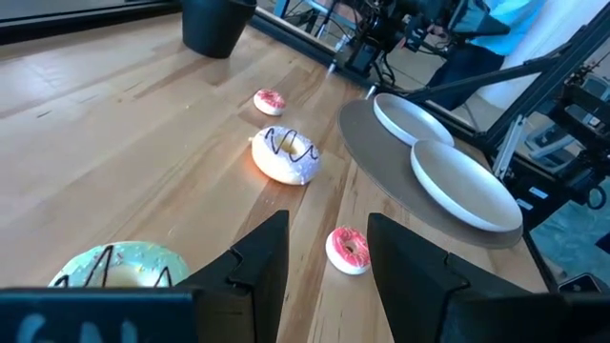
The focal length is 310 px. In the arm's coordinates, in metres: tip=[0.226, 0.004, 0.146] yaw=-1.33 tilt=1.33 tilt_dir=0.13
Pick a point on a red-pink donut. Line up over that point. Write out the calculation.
Red-pink donut: at (270, 103)
Going straight down, the gripper lands: below the image
Error right in the image ≈ -0.022 m
Error up in the image ≈ 0.365 m
Image right, in the arm's axes = (cos(yaw), sin(yaw)) = (cos(-1.33), sin(-1.33)) = (0.238, -0.971)
Image up, in the arm's axes = (-sin(yaw), cos(yaw)) = (0.971, 0.238)
Move = error right · image right + error up · image up = -0.022 · (0.238, -0.971) + 0.365 · (0.971, 0.238) = (0.349, 0.108) m
Goal = tip + move = (0.226, 0.004) + (0.349, 0.108) = (0.575, 0.112) m
Distance to move = √(0.349² + 0.108²) = 0.365 m
Lined up before the move (within 0.02 m)? 0.365 ≥ 0.02, so no
